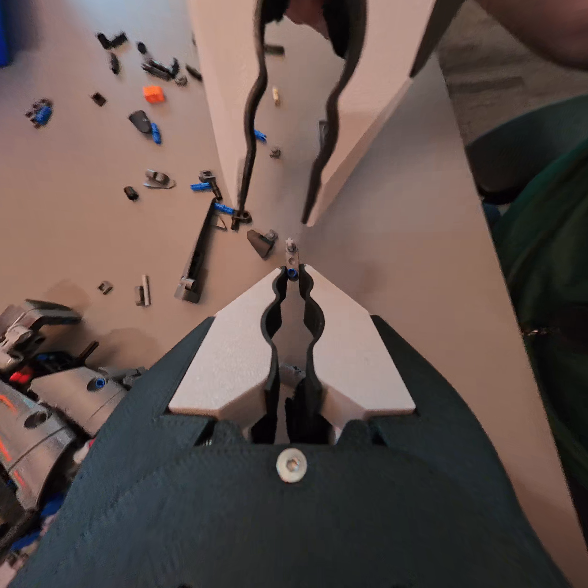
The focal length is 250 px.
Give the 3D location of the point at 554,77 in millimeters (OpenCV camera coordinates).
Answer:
(1172, -976, 1110)

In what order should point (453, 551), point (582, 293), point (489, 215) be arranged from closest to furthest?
point (453, 551) < point (582, 293) < point (489, 215)

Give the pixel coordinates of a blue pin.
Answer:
[292, 273]

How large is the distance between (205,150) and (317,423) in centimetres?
23.4

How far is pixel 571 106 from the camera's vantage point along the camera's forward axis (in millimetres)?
282

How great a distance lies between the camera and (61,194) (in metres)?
0.202

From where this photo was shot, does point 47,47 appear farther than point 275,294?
Yes

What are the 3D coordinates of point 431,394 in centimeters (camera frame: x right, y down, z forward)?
(3.7, 2.7, 6.6)

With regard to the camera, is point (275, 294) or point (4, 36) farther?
point (4, 36)

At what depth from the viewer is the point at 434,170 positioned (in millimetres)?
215

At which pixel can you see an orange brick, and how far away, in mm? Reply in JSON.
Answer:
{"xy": [153, 94], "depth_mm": 209}

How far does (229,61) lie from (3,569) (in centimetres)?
31.5

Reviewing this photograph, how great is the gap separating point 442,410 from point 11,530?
0.185 metres

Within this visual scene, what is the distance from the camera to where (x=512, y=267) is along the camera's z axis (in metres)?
0.208

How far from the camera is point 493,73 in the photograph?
1117mm

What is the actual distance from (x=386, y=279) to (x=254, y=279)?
10.6cm

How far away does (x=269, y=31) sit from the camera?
0.231m

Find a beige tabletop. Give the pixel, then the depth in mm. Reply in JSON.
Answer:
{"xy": [95, 222], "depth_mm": 199}

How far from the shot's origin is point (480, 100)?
43.13 inches

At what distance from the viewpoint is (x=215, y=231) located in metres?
0.201
